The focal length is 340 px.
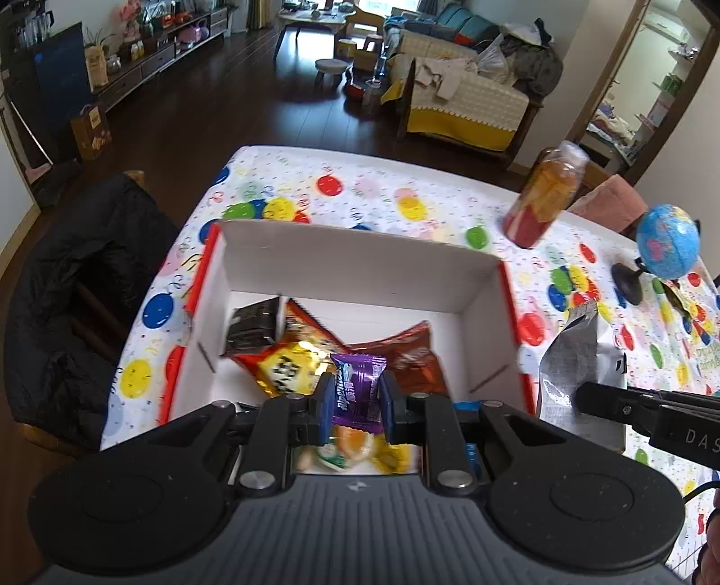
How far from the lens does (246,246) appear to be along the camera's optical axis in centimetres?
30.3

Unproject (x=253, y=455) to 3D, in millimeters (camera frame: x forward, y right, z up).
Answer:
(66, -22, -34)

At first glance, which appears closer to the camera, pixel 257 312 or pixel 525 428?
pixel 525 428

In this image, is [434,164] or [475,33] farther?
[475,33]

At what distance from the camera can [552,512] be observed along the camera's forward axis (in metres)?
0.04

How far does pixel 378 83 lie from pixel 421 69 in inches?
24.17

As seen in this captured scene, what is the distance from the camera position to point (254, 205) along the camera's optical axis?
0.44 metres

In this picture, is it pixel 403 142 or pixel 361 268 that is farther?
pixel 403 142

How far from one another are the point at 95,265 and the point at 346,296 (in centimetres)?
37.6

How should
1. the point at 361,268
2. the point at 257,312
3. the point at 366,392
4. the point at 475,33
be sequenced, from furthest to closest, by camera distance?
the point at 475,33, the point at 361,268, the point at 257,312, the point at 366,392

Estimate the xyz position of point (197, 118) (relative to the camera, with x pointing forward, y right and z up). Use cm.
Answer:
(179.1, -103.1, 118.5)

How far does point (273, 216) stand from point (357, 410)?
13.90 inches

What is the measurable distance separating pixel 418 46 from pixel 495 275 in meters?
2.42

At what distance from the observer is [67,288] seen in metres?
0.34

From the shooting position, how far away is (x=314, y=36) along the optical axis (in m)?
3.02

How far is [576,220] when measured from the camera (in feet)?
1.94

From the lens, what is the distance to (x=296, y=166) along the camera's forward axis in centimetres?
50.0

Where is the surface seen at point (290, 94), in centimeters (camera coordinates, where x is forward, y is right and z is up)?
(213.7, -48.3, 153.0)

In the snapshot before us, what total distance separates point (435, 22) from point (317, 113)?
2.52 m

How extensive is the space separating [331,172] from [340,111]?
191.4 cm

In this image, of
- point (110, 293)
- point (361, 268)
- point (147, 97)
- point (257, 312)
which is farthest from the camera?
point (147, 97)

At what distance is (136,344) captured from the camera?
0.30m

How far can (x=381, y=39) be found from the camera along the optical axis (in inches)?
115.17
